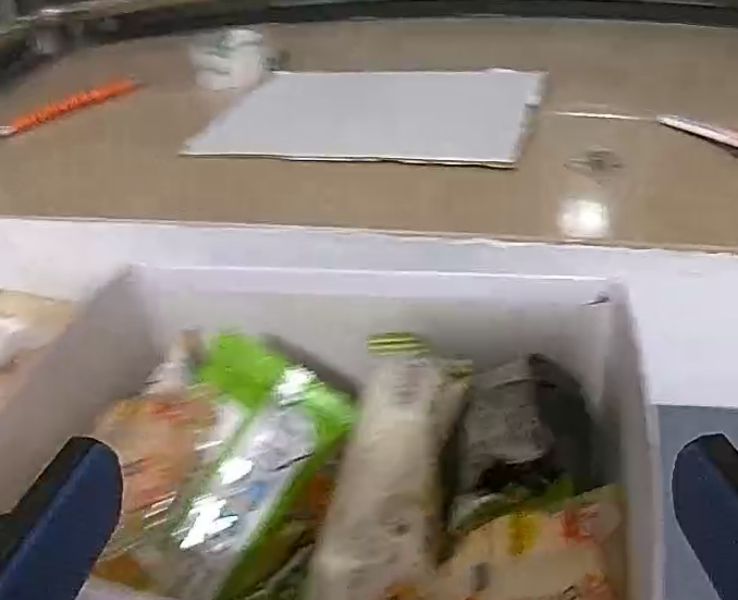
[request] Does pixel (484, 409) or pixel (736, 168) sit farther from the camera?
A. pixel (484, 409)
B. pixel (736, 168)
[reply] B
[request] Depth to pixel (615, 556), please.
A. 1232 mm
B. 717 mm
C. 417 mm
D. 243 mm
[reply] D
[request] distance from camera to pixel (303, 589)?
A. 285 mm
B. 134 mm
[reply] A
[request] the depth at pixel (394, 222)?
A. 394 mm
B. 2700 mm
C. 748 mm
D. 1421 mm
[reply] A
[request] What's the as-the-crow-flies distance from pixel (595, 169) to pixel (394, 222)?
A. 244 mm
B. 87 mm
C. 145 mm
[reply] C
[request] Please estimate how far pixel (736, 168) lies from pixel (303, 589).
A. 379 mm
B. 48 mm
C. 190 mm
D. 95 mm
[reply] A
